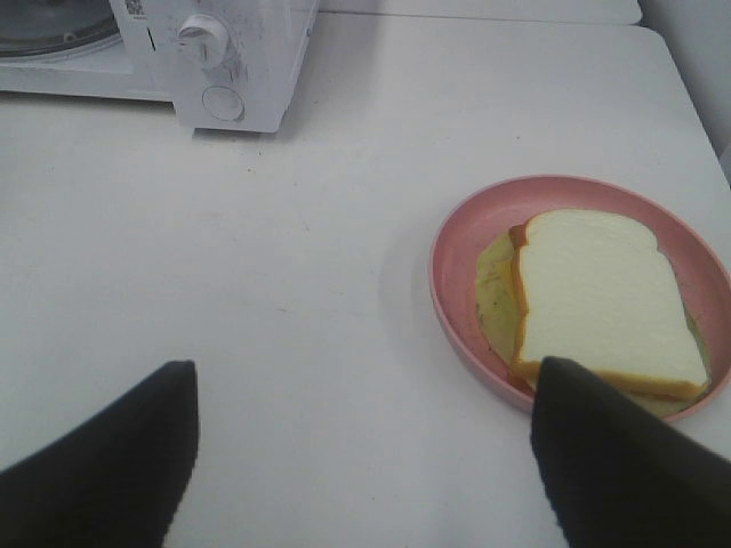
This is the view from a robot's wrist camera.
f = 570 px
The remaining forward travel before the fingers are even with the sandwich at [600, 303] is 22 centimetres.
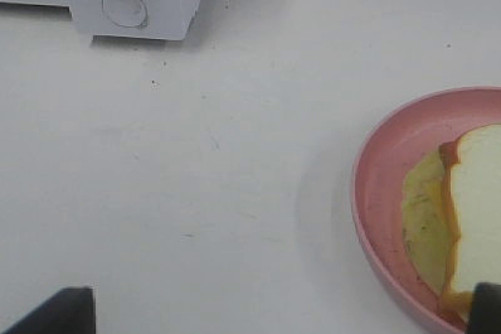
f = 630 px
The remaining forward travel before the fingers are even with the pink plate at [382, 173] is 31 centimetres.
